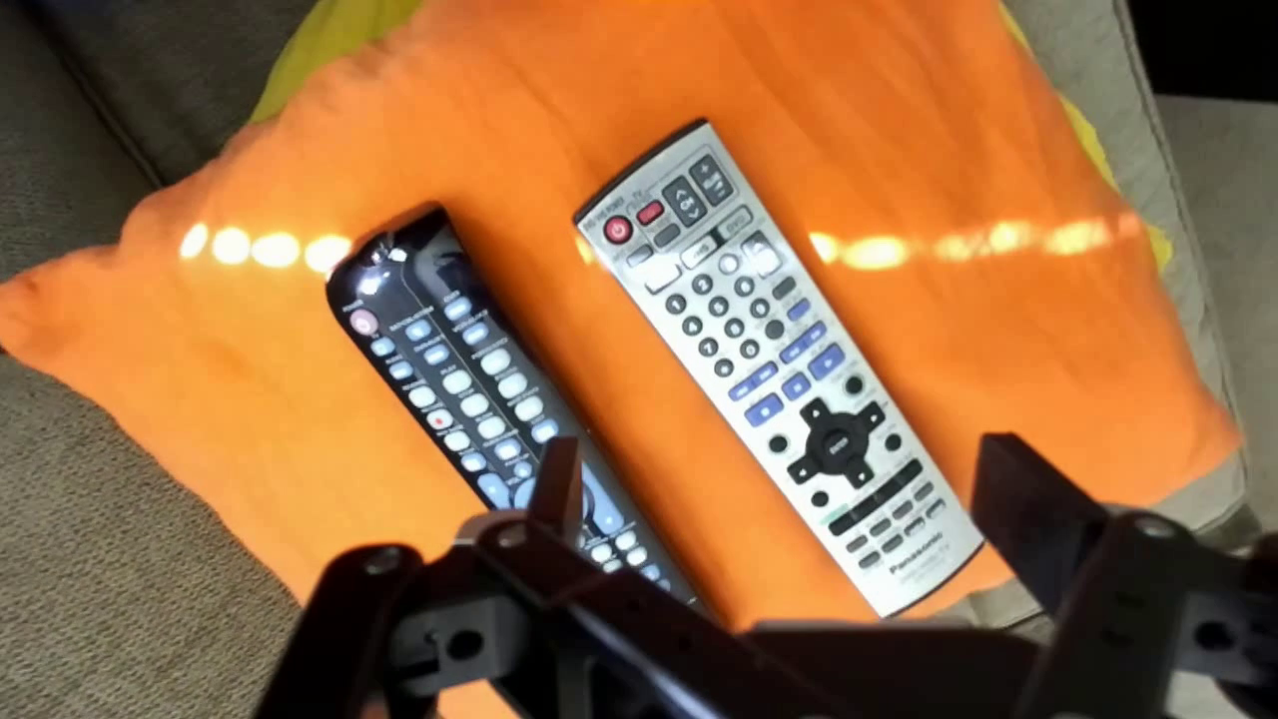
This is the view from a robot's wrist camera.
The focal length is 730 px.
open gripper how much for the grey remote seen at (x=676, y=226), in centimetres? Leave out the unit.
4.9
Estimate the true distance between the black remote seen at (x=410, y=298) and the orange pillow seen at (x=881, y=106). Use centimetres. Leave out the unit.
16.0
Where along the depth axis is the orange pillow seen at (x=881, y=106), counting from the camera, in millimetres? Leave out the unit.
237
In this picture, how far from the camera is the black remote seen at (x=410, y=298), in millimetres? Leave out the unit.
216
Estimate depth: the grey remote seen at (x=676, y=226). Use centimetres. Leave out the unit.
22.5
